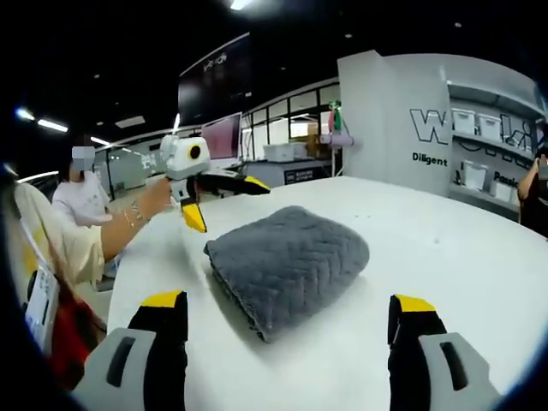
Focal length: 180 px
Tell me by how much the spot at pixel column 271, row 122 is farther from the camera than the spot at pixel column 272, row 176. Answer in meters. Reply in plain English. Compared with the spot at pixel column 272, row 176, the spot at pixel column 271, row 122 is farther from the lens by 2.48 m.
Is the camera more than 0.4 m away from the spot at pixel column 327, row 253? no
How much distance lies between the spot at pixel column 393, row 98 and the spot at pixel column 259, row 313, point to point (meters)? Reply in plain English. A string stretched from the spot at pixel column 393, row 98 to the spot at pixel column 259, row 313 would measure 2.89 m.
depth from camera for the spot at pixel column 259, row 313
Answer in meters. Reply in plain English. The spot at pixel column 259, row 313 appears at a camera distance of 0.13 m.
